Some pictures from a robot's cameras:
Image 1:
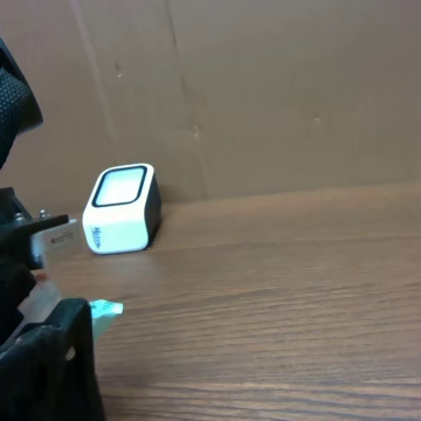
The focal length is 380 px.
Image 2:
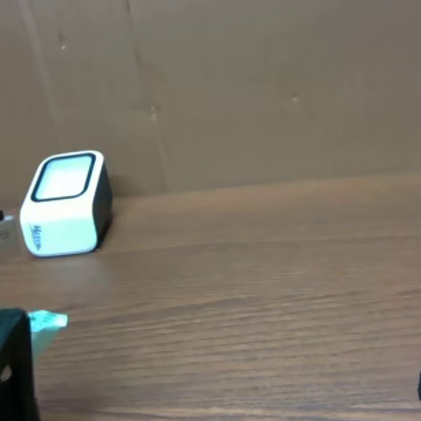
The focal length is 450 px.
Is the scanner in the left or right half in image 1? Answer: left
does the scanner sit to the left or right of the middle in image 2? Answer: left
